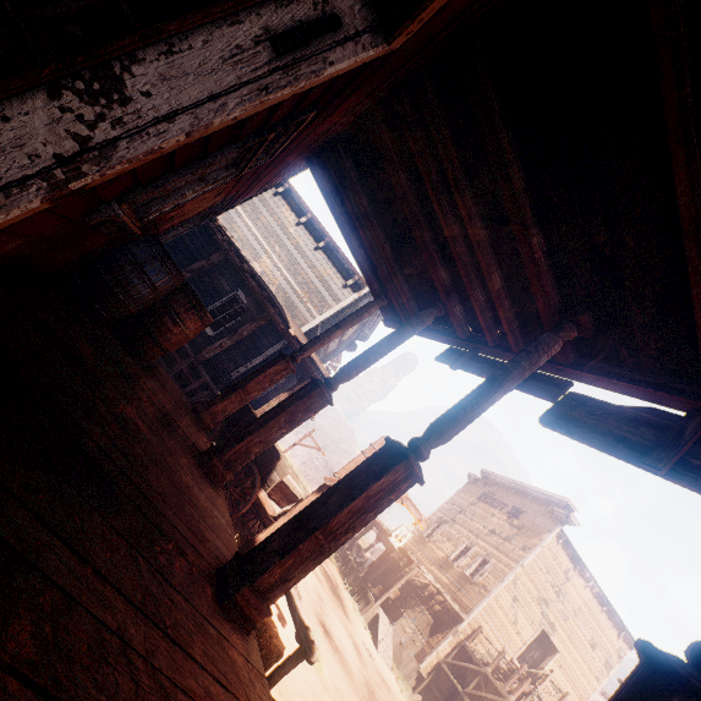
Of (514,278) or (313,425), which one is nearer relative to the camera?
(514,278)

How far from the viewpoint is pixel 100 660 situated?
1.40 metres

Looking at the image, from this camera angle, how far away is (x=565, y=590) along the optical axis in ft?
70.2

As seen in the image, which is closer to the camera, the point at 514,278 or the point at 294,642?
the point at 514,278

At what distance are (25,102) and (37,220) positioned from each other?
908 millimetres

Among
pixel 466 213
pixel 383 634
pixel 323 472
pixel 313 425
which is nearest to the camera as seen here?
pixel 466 213

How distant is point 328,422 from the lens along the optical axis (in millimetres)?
77394

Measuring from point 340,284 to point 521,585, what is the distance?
18.8 meters

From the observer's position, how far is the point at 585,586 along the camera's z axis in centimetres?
2172

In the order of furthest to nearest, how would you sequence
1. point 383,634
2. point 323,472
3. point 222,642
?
point 323,472, point 383,634, point 222,642

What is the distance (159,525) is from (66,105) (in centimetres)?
232

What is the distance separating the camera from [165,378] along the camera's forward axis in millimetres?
5666

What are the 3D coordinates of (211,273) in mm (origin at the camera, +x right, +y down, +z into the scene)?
(-4845, -2685, 13591)

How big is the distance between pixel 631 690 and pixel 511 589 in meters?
23.5

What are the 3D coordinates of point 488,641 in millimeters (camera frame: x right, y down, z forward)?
(6612, 13893, 18918)

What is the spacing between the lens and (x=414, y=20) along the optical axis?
4.81 feet

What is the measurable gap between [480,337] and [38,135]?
194 inches

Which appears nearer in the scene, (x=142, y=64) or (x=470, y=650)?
(x=142, y=64)

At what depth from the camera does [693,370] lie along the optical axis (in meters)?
3.13

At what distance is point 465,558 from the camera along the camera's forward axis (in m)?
23.8

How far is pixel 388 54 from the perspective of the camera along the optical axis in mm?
2392

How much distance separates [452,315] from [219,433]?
562cm

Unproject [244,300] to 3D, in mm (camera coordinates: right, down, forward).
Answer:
(-3661, -1732, 13480)
